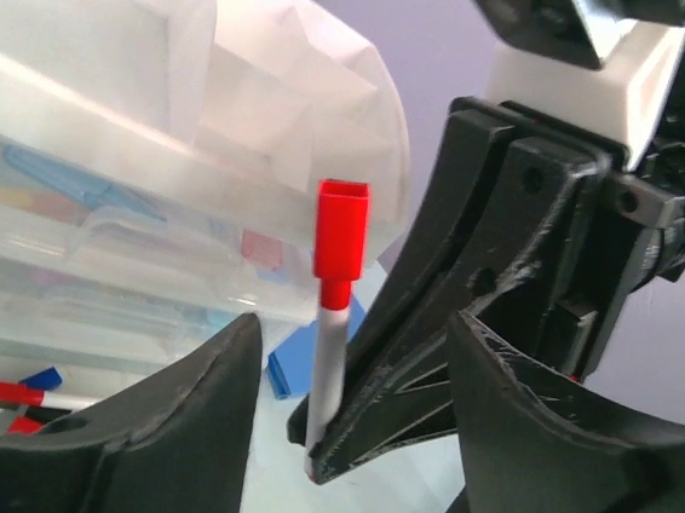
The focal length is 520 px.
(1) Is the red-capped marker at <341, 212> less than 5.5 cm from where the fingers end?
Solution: yes
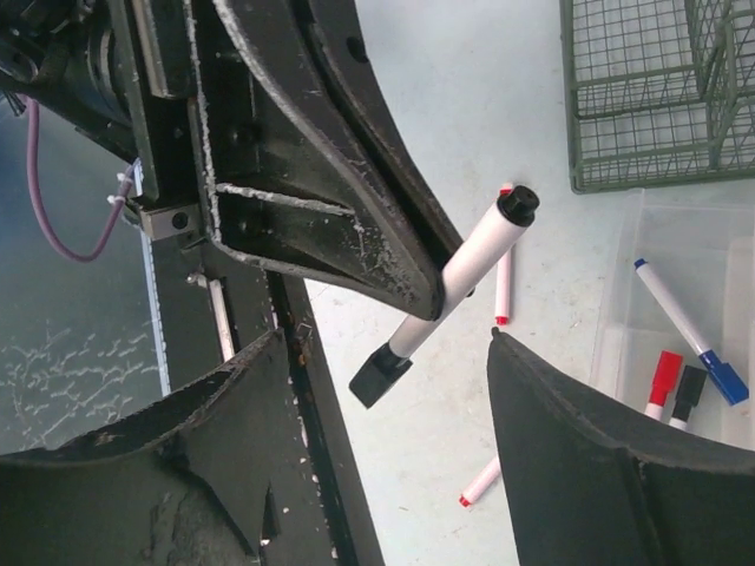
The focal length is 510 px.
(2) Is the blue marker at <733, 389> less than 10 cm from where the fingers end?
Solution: no
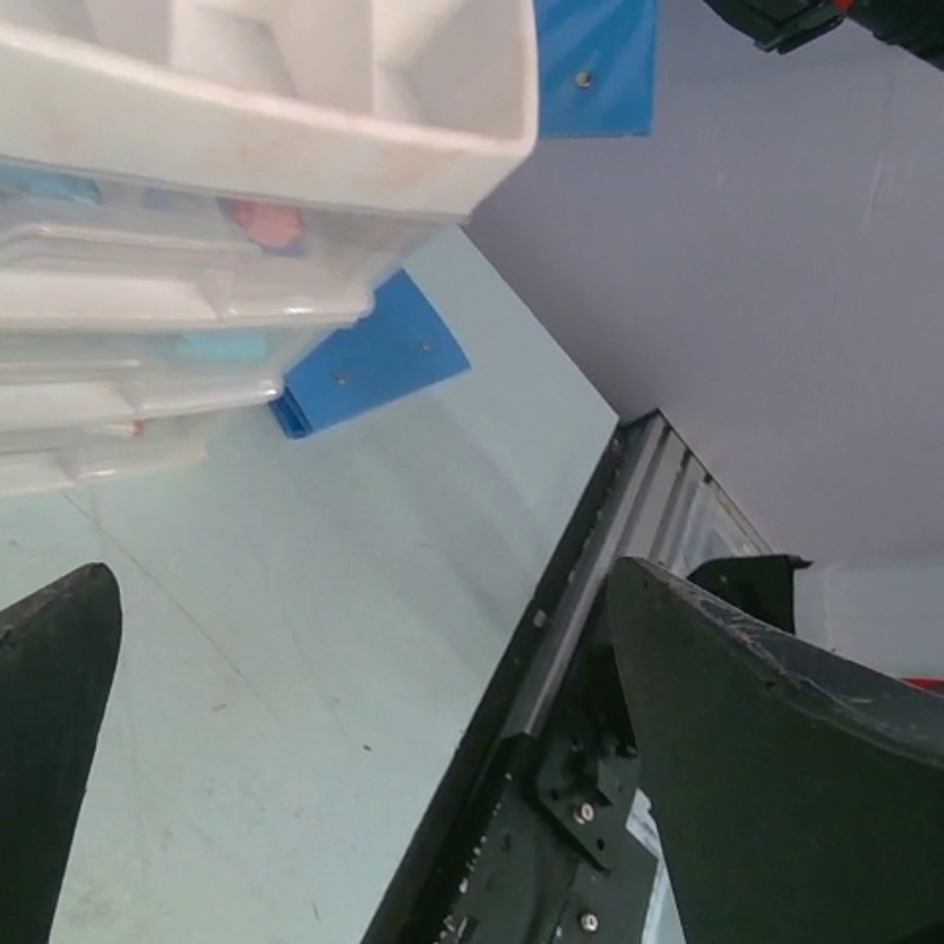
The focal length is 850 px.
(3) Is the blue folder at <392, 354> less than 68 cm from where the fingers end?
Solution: yes
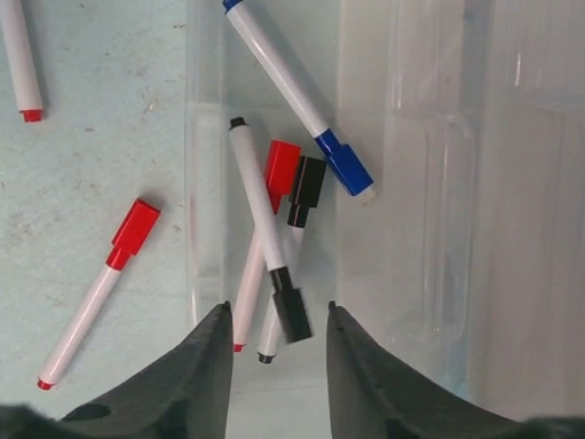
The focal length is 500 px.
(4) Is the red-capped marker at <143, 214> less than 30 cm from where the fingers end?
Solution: yes
